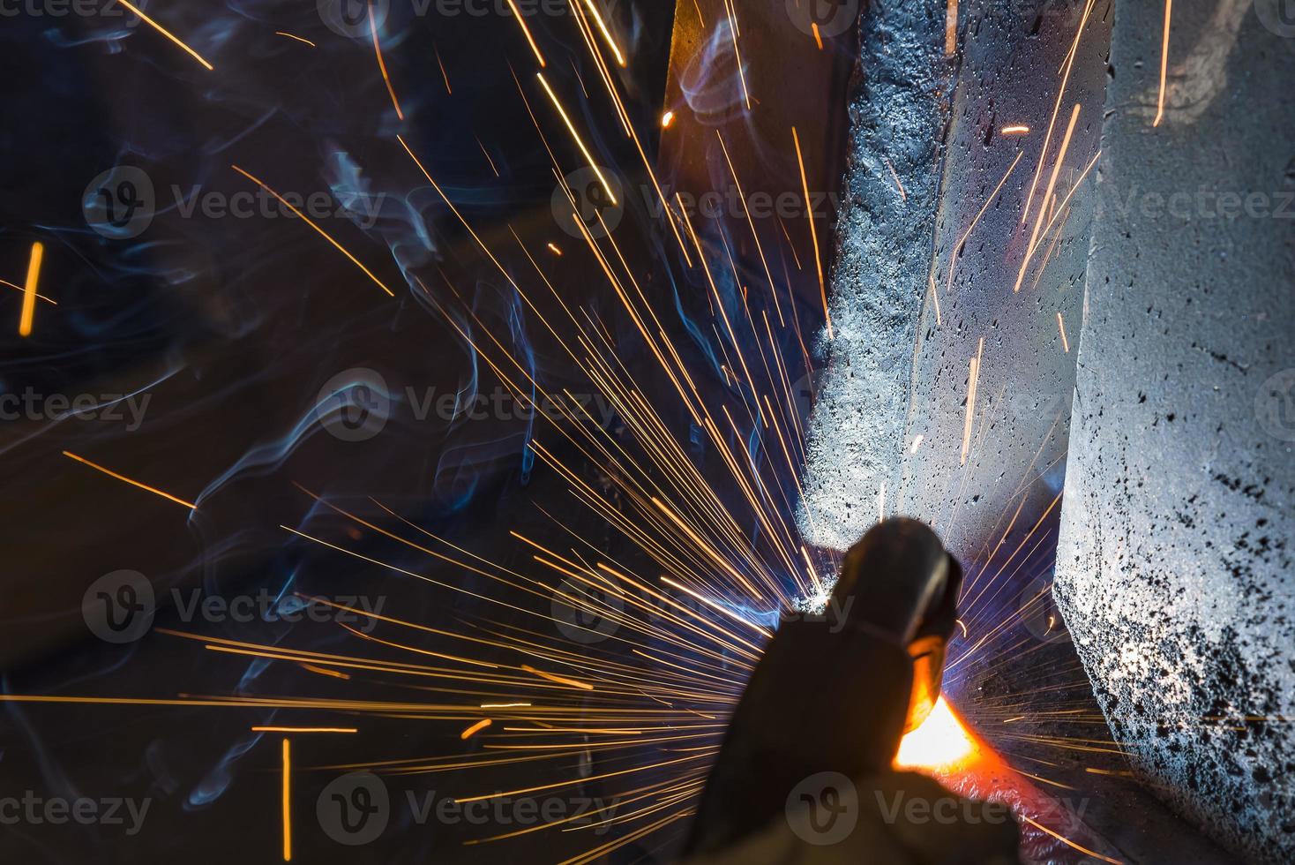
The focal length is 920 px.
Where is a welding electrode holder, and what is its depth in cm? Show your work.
Location: (837, 681)
Opposite edges: (702, 853), (943, 546)
Apparent size = sqrt((943 - 702)^2 + (853 - 546)^2) = 390 px
True size ≈ 9.0 cm
Distance from the camera = focal length * true size / apparent size = 920 * 9.0 / 390 = 21.2 cm
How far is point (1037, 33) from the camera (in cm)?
30.7
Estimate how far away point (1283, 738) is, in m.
0.205
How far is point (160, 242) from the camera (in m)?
0.300
